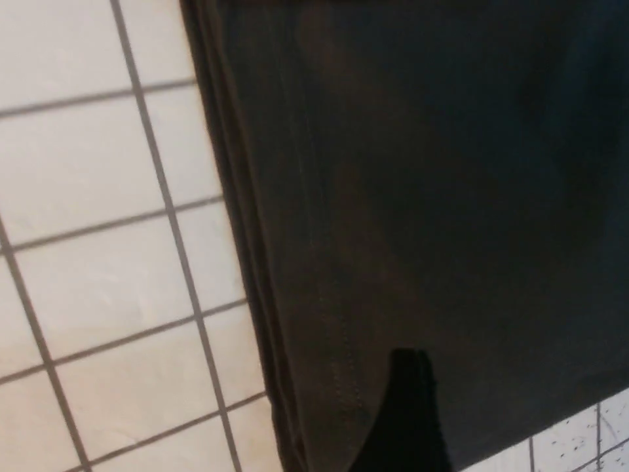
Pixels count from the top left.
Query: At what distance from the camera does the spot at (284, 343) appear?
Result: 22.0 centimetres.
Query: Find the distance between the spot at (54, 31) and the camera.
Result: 17.2 centimetres.
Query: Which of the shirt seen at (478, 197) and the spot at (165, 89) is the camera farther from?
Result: The shirt seen at (478, 197).
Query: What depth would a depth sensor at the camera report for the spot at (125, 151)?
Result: 18.5 centimetres.
